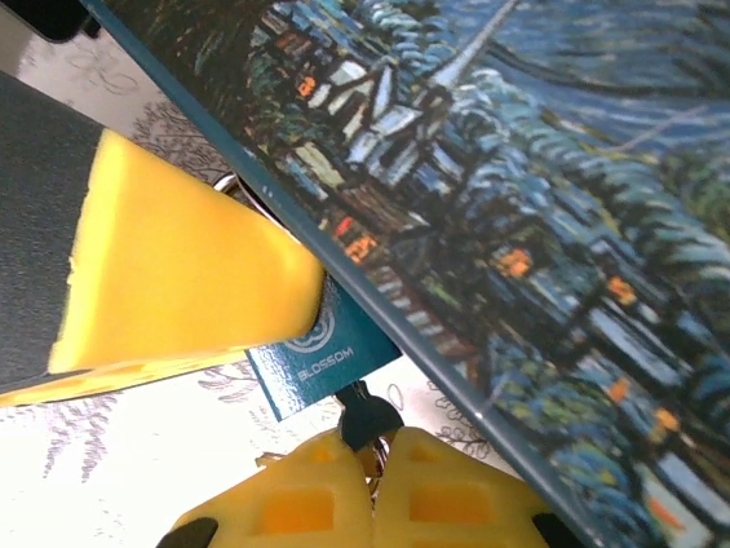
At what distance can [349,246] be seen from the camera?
6.1 cm

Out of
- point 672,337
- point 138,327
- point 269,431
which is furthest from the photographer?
point 269,431

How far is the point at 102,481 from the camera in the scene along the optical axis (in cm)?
16.4

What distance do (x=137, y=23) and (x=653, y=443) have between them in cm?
9.3

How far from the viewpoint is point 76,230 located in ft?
0.231

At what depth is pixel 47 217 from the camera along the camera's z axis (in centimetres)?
7.1

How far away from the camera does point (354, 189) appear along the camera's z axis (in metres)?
0.062

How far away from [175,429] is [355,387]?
8.6 cm

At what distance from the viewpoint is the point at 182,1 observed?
0.261 ft

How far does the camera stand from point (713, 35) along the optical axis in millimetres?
49

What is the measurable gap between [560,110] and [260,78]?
0.134ft

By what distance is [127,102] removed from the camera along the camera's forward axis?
0.645 ft

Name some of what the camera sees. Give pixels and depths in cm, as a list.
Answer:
- swirly blue-and-yellow painted box (558,202): 5.1 cm
- dark-headed key (370,415): 9.3 cm
- tiny teal padlock (315,359): 8.7 cm

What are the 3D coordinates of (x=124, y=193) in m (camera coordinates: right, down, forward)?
(-0.034, -0.011, 0.071)

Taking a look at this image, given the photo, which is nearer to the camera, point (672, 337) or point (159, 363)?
point (672, 337)

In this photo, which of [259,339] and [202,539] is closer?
[202,539]

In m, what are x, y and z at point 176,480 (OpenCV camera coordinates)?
(-0.057, 0.062, 0.153)

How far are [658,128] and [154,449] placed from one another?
160 mm
